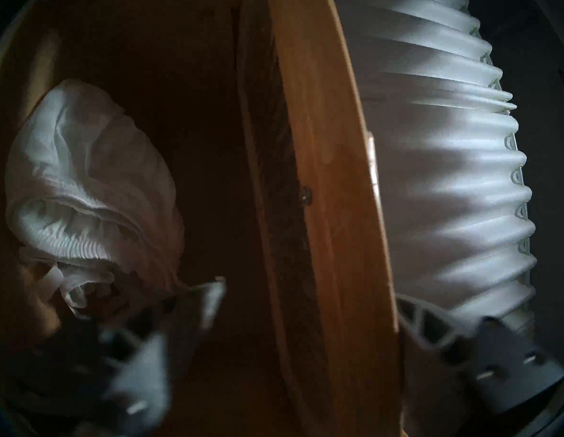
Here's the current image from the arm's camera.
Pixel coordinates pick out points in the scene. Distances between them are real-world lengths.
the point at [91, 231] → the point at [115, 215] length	1.7 cm.
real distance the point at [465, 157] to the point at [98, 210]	155.5 cm.
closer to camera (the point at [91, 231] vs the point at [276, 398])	The point at [91, 231].
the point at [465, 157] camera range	114.4 cm.
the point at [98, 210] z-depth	12.7 cm.
